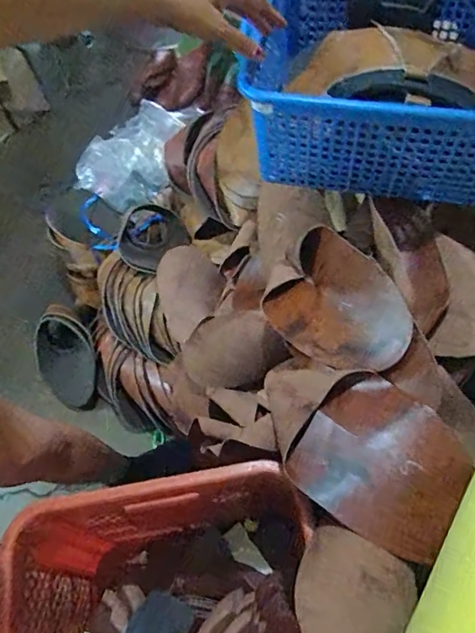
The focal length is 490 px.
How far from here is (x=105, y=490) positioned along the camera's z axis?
57.2cm

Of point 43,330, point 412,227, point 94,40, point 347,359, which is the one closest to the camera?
point 347,359

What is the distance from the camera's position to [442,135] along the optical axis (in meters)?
0.557

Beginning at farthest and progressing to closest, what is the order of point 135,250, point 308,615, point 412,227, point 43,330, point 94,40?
point 94,40
point 43,330
point 135,250
point 412,227
point 308,615

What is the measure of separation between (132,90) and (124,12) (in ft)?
0.912

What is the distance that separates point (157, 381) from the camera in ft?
3.659

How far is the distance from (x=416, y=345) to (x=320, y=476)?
184 millimetres

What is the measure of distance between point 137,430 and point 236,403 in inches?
20.78

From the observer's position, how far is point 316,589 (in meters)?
0.448

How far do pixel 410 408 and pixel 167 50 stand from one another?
1.624 meters

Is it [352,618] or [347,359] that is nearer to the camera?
[352,618]

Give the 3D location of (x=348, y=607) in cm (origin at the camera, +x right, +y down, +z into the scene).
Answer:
(9.9, 25.9, 44.0)

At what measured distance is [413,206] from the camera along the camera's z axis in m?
0.684

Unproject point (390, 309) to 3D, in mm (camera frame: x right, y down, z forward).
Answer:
(181, -8, 583)

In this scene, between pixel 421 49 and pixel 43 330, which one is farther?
pixel 43 330

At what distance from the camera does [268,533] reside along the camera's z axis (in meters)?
0.759

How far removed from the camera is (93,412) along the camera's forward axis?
126.5 cm

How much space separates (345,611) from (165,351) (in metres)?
0.722

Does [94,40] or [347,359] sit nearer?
[347,359]

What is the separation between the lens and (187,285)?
1014mm

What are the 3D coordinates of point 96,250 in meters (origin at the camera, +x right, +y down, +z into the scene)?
(-0.348, -0.163, 1.222)

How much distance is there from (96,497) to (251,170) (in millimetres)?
665

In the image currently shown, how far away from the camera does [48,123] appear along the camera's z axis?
5.819 feet
